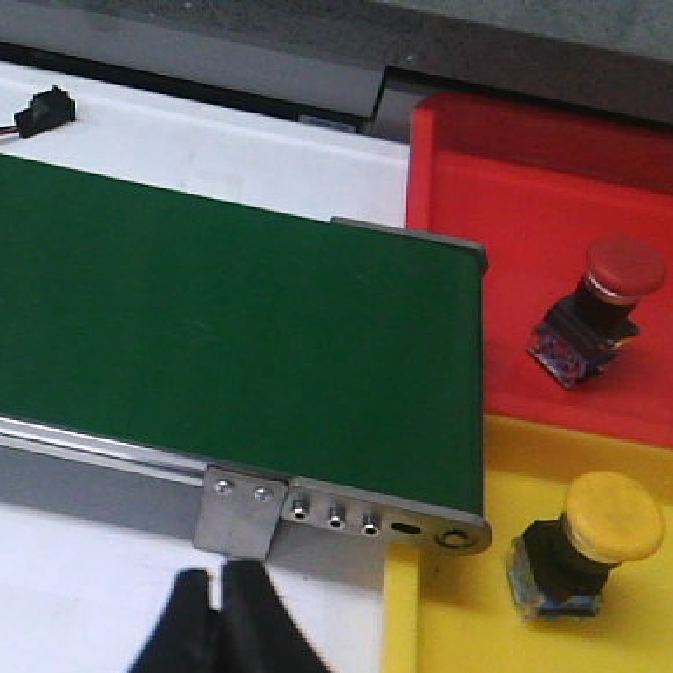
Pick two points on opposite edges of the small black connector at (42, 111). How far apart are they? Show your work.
Physical size ≈ 3.9 cm
Endpoints: (16, 122), (73, 99)
Apparent size = √((73 − 16)² + (122 − 99)²) = 61 px
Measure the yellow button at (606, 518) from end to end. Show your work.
Physical size ≈ 3.6 cm
Endpoints: (565, 518), (661, 518)
Apparent size = 661 − 565 = 96 px
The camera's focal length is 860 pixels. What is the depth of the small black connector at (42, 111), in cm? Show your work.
Depth = focal length × physical size ÷ apparent size = 860 × 3.9 ÷ 61 = 55.0 cm
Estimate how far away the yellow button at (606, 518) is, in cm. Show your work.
Depth = focal length × physical size ÷ apparent size = 860 × 3.6 ÷ 96 = 32.2 cm
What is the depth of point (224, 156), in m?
0.55
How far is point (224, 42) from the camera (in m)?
0.55
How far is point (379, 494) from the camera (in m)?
0.33
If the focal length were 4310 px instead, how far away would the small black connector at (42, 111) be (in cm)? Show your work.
Depth = focal length × physical size ÷ apparent size = 4310 × 3.9 ÷ 61 = 275.6 cm
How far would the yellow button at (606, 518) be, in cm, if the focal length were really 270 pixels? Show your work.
Depth = focal length × physical size ÷ apparent size = 270 × 3.6 ÷ 96 = 10.1 cm
